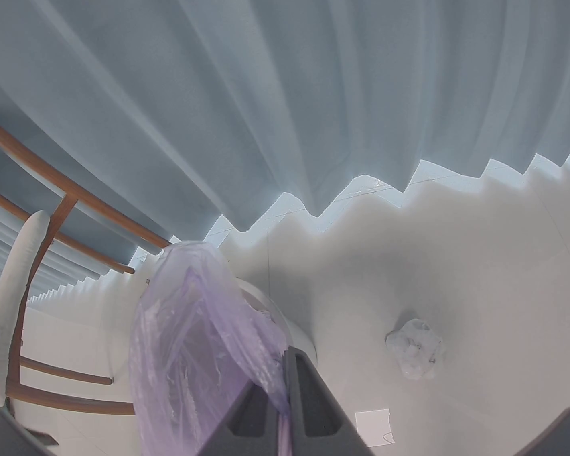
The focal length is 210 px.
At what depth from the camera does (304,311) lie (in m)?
0.433

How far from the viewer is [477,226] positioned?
0.382m

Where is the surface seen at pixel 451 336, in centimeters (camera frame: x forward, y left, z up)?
(29.8, -32.3, -20.0)

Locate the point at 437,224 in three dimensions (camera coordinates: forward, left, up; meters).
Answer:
(0.422, -0.357, 0.014)

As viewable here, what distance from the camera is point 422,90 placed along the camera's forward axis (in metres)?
0.276

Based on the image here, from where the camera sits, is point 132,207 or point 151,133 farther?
point 132,207

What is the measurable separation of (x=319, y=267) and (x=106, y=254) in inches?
29.44

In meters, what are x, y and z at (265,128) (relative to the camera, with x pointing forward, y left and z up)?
(0.375, 0.036, 0.188)

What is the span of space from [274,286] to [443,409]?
0.443m

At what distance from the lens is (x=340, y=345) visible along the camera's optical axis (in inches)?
14.60

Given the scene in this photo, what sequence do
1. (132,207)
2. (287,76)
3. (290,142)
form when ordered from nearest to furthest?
1. (287,76)
2. (290,142)
3. (132,207)

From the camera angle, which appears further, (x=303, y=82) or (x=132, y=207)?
(x=132, y=207)

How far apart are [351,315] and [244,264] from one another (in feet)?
0.996

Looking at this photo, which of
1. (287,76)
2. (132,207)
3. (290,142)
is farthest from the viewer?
(132,207)

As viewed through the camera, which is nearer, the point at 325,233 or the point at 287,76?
the point at 287,76

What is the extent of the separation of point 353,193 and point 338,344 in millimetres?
380

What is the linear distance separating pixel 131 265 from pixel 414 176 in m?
1.039

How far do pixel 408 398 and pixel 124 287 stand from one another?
970 millimetres

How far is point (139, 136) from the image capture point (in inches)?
14.27

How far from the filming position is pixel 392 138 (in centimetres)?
38.1

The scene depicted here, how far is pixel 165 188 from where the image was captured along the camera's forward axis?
460 millimetres

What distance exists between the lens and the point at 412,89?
0.278 metres

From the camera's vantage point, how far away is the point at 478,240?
0.367 m
